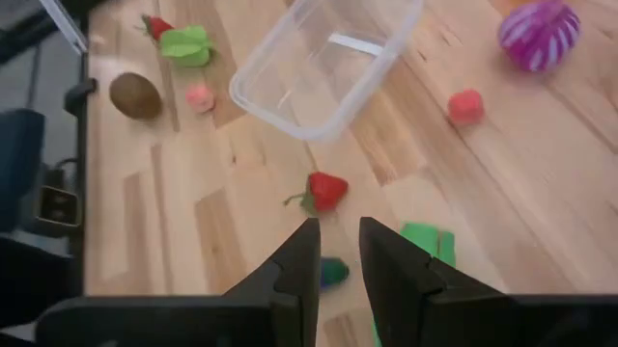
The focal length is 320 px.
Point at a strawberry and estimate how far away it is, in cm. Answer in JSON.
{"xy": [326, 187], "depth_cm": 26.4}
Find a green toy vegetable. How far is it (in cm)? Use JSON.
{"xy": [187, 44], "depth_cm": 37.9}
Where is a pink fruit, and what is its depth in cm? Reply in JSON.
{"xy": [539, 28], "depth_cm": 23.1}
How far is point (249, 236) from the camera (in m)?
0.289
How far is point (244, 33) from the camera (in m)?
0.406
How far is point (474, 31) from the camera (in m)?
0.298
